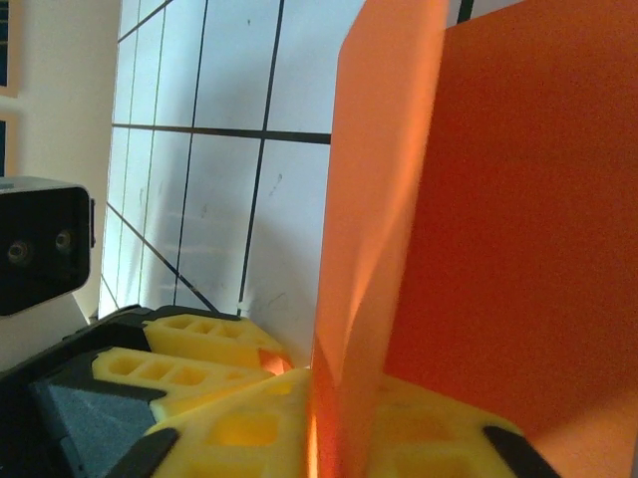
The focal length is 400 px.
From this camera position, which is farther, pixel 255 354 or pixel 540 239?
pixel 255 354

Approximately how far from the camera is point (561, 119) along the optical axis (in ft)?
0.269

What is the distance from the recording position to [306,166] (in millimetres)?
157

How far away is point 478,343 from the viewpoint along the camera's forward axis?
0.318ft

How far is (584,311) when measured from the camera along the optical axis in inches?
3.08

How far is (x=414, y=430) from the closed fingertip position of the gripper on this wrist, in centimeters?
2.9

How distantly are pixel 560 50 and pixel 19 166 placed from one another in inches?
24.93

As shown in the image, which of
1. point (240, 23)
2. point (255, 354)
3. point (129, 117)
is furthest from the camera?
point (129, 117)

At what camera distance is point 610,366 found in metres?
0.074

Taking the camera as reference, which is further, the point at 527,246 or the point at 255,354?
the point at 255,354

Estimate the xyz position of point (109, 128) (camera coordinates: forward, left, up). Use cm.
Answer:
(56.0, 30.1, 16.4)

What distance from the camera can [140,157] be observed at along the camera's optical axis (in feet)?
1.244

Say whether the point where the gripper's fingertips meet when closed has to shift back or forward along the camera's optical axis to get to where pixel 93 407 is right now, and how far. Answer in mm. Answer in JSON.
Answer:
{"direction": "forward", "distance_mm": 21}

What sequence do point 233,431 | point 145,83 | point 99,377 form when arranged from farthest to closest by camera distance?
point 145,83 → point 99,377 → point 233,431

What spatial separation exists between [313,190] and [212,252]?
10.1 cm

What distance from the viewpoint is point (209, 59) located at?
24.2 centimetres

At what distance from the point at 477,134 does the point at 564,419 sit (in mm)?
67

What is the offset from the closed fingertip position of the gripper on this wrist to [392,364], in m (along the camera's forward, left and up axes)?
(0.026, -0.020, -0.003)

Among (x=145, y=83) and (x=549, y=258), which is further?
(x=145, y=83)

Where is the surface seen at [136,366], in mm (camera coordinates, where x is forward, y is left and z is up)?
(131, 61, -41)

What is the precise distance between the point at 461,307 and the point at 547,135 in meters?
0.045

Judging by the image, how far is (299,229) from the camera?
0.523 feet

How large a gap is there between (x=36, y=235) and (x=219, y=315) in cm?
7.5

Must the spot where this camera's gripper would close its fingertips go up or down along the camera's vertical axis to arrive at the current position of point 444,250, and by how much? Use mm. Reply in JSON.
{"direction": "up", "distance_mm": 32}

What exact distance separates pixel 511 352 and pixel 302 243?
3.47 inches

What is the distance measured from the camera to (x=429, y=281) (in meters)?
0.109

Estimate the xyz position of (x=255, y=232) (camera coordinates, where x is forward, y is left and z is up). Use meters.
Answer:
(0.189, 0.030, 0.005)
